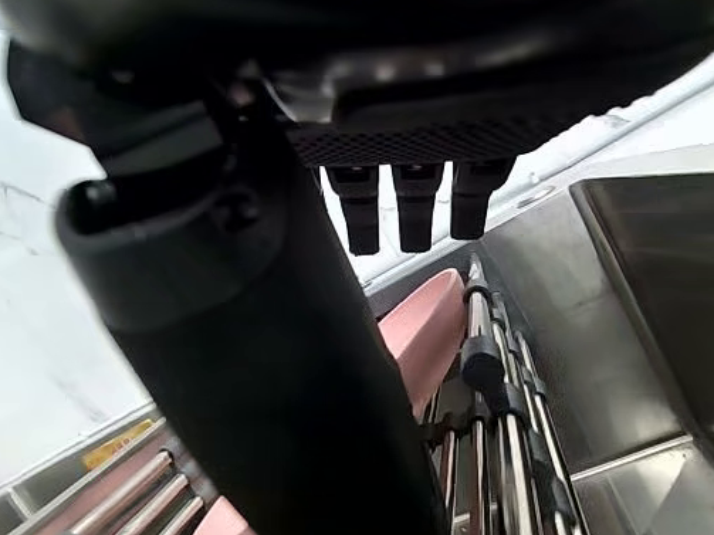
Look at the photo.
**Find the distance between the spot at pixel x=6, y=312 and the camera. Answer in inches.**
24.7 in.

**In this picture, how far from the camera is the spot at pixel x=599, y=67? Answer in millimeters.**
51 mm.

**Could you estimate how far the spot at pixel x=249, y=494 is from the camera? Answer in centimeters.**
6.1 cm.

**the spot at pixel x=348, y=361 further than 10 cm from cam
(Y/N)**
N.

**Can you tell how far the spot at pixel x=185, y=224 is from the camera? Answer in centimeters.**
5.1 cm.

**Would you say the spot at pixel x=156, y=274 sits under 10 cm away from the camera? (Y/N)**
Y.

